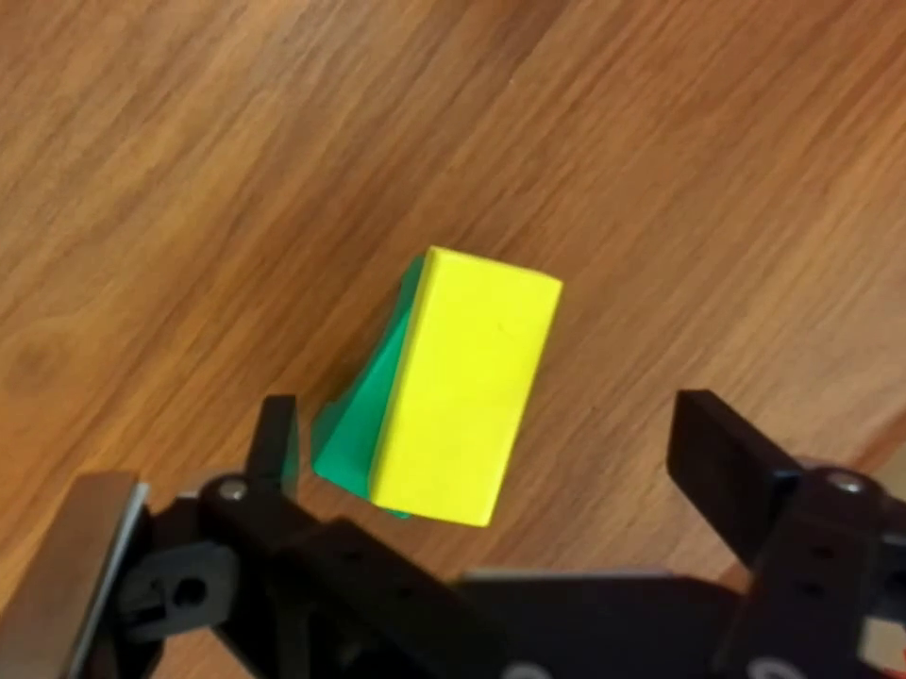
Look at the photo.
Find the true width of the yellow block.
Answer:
My estimate is 3.1 cm.
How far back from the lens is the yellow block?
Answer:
Depth: 16.0 cm.
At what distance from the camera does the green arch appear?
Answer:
About 17.5 cm.
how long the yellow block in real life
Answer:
6.2 cm end to end.
